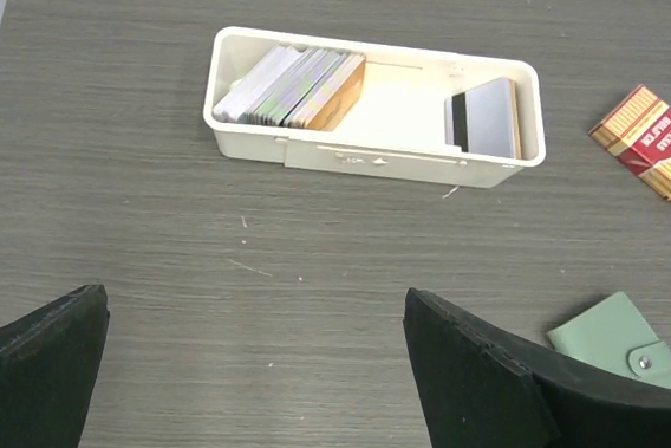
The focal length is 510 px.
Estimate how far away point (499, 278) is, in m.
0.43
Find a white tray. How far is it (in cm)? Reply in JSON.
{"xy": [386, 144], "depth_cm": 39.8}
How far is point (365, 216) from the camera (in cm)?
44.1
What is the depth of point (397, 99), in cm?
47.2
